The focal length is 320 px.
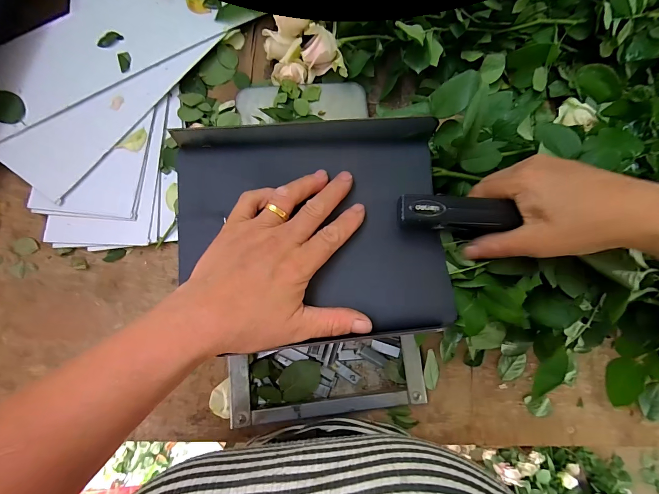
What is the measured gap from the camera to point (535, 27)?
43.0 centimetres

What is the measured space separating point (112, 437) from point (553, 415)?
1.497 ft

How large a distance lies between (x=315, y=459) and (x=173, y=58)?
486 millimetres

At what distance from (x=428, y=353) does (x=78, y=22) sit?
0.61 metres

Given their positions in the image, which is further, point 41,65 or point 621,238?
point 41,65

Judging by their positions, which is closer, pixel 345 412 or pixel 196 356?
pixel 196 356

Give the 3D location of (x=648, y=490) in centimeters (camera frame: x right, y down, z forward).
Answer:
(113.5, 86.7, 113.9)

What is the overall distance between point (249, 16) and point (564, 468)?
5.158 ft

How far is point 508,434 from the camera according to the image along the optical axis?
15.05 inches

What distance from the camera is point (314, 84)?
1.412ft

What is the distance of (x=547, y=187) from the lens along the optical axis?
0.22 metres

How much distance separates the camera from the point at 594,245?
0.682 feet

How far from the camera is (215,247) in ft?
0.76

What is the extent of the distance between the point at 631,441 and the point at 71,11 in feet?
2.94

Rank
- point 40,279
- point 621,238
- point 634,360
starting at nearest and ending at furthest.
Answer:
1. point 621,238
2. point 634,360
3. point 40,279

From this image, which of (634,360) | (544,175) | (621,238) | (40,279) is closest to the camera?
(621,238)

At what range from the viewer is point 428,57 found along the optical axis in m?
0.41

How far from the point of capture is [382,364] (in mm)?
387

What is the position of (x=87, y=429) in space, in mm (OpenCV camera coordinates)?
(-131, 99, 174)

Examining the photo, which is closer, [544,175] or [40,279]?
[544,175]

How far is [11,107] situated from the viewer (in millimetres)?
390

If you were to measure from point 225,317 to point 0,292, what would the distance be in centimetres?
37.3

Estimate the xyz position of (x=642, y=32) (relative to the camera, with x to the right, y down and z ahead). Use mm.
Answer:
(414, -283, 424)
